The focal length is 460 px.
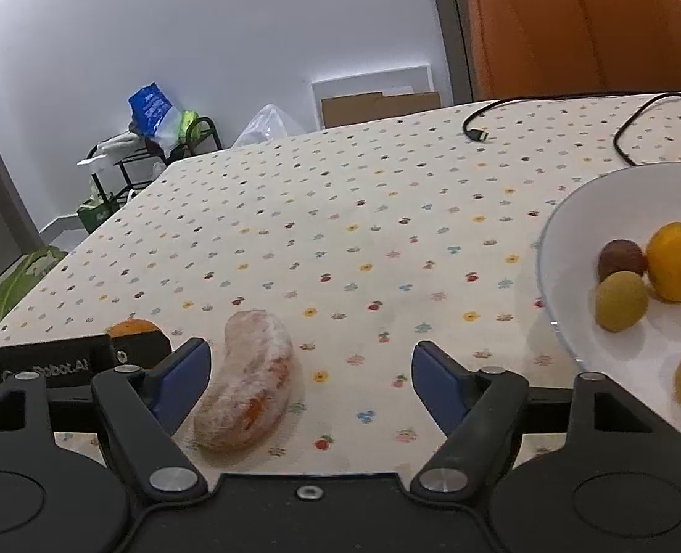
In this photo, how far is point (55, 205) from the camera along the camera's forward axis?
2419mm

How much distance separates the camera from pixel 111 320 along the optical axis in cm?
30.5

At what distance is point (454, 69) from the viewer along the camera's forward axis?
1533 millimetres

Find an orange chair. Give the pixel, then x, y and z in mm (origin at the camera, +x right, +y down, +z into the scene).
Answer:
[593, 28], at (390, -361, 543)

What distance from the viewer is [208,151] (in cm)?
190.1

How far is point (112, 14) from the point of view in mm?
1635

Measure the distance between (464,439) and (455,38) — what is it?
1686 mm

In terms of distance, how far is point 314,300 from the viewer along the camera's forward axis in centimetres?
27.4

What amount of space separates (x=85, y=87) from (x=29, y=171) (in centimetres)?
78.7

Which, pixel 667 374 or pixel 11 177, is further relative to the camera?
pixel 11 177

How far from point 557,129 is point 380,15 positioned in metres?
1.352

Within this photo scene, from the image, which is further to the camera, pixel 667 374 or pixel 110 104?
pixel 110 104

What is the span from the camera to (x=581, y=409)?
7.6 cm

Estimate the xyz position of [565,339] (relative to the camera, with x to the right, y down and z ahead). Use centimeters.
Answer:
(8.2, 2.4, 15.3)

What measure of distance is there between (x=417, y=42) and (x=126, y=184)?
5.181ft

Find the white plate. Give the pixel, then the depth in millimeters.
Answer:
(581, 225), 218 millimeters

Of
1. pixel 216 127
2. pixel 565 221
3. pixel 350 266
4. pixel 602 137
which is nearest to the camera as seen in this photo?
pixel 565 221

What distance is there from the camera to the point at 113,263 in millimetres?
379

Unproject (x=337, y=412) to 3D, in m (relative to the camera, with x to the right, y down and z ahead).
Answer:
(-0.001, 0.062, 0.204)
